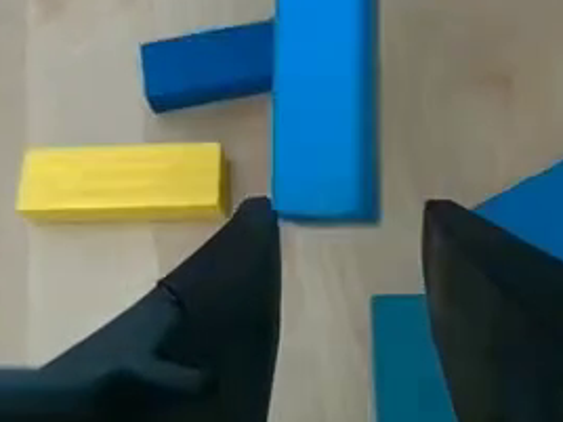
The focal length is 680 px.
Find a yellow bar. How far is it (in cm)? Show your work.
Pixel: (146, 181)
Opposite edges: (19, 184), (225, 180)
Span in pixels = sqrt((225 - 19)**2 + (184 - 180)**2) = 206 px
Actual span ~ 7.4 cm
Distance = focal length * actual span / span in pixels = 680 * 7.4 / 206 = 24.4 cm
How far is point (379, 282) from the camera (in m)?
0.230
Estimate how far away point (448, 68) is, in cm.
26.2
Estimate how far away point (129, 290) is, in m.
0.235
